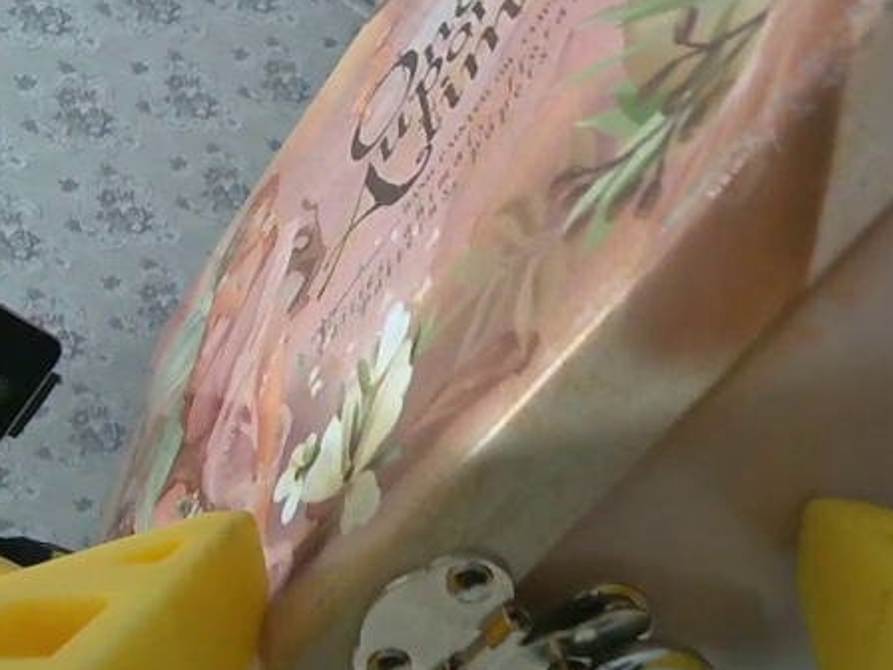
[request] the move, not forward, that aims the claw at the pink illustrated cardboard box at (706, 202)? Measure in inches. Roughly is fine. Spell it out.
[reply] right by one inch, up by two inches
